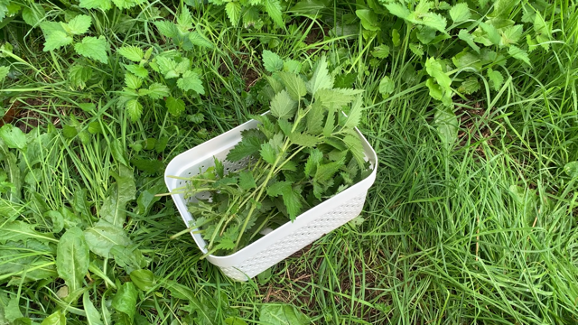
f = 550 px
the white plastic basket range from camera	0.74 metres
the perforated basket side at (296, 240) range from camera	0.81 metres
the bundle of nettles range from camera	0.75 metres
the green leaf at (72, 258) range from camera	0.78 metres
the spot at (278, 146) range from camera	0.74 metres
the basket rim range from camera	0.74 metres
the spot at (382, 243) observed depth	0.88 metres
